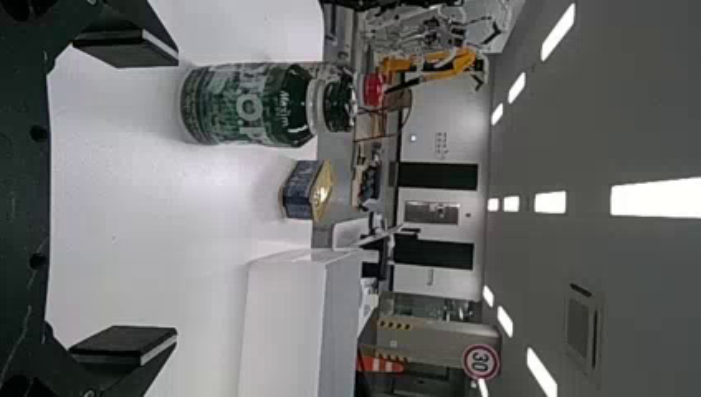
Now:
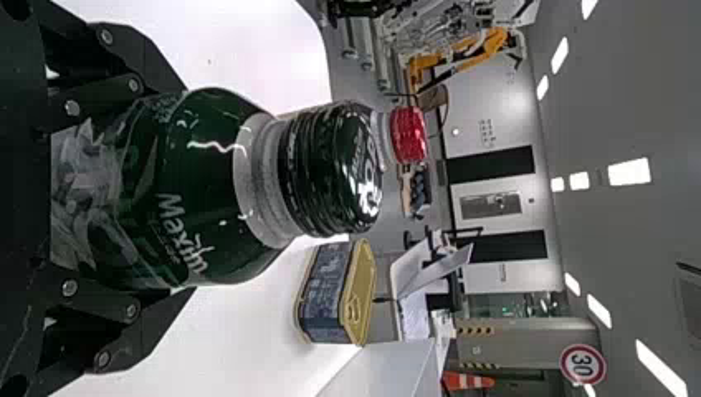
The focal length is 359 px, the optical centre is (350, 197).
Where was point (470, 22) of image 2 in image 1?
[444, 37]
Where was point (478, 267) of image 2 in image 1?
[409, 268]
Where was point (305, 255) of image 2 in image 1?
[290, 163]
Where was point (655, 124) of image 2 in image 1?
[577, 165]
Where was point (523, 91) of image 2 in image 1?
[479, 113]
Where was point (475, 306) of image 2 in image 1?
[400, 304]
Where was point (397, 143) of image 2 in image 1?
[366, 91]
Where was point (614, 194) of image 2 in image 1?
[536, 220]
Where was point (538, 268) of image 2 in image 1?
[462, 278]
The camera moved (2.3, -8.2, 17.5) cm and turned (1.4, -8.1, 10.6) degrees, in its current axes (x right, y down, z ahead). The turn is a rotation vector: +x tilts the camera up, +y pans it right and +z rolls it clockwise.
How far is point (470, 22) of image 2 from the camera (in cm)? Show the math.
Same point in image 1: (444, 37)
Lens distortion: small
With the camera's turn undone = (444, 37) rotated by (-1.4, 8.1, -10.6) degrees = (467, 21)
Shift in x = 467 - 470 = -3 px, too small to triangulate
Depth ~ 340.8 cm
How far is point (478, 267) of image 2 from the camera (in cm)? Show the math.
Same point in image 1: (409, 268)
Lens distortion: small
With the camera's turn undone = (409, 268) rotated by (-1.4, 8.1, -10.6) degrees = (476, 263)
Shift in y = 263 - 267 = -4 px, too small to triangulate
Depth ~ 810.1 cm
